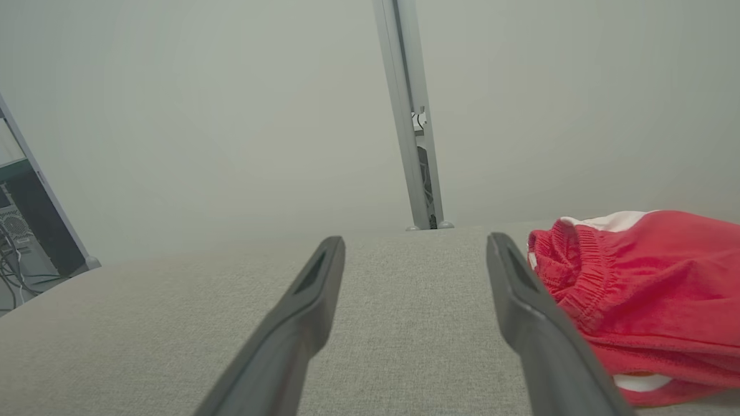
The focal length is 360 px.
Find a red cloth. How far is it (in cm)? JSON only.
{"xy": [689, 302], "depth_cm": 20.7}
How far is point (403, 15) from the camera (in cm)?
65.2
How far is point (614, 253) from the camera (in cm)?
25.9
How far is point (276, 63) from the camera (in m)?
0.704
